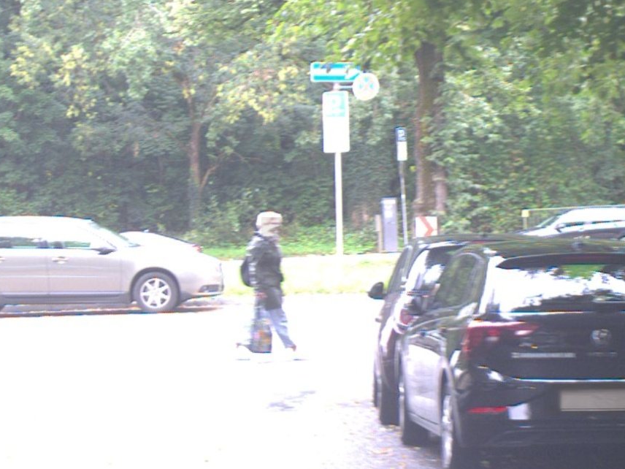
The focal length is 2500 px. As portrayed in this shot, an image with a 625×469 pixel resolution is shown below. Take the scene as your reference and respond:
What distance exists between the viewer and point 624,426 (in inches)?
574

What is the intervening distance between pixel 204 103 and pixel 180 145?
2.55m

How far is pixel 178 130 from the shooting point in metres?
75.8

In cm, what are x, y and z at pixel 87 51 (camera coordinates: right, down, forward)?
(-700, -566, 7772)

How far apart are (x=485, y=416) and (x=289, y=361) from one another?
12633 mm

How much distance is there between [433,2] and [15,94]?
5196 cm

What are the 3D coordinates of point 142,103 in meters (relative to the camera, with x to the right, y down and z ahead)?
(-5.30, -4.06, 77.68)

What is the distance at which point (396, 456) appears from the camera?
16827 millimetres

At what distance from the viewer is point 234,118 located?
7795 centimetres

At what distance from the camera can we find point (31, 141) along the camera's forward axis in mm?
75583

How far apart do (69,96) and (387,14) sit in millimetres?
48479

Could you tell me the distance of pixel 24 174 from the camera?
7672 cm

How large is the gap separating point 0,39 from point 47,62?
1.93 m

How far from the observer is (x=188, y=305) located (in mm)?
37327

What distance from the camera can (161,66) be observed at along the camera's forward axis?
6943cm

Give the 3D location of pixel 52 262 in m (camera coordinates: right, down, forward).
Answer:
(-3.89, 0.42, 37.33)

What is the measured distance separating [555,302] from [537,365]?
1.34ft

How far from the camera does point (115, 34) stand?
7116 centimetres
